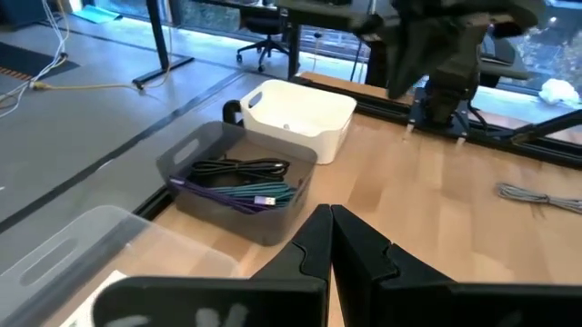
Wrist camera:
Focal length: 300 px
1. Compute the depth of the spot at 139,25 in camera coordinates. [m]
About 4.028 m
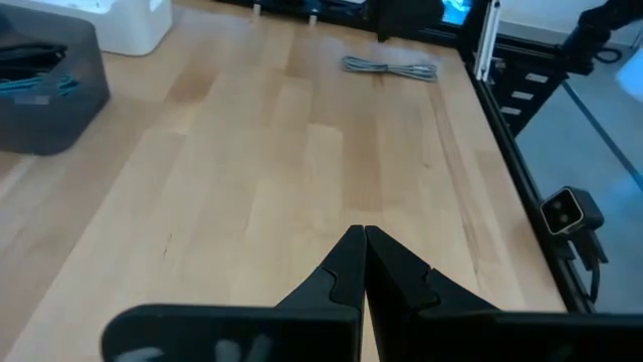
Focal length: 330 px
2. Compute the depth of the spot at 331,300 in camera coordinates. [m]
About 0.060 m
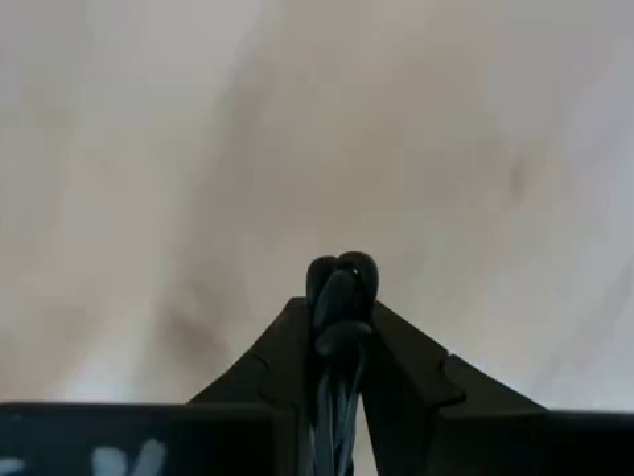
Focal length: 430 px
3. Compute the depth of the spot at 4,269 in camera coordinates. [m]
About 0.146 m
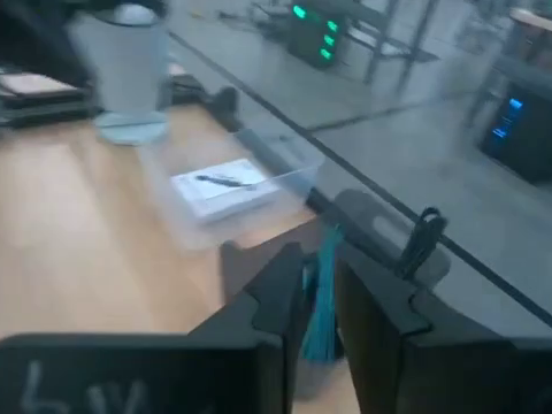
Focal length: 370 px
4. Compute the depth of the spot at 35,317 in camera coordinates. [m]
About 0.330 m
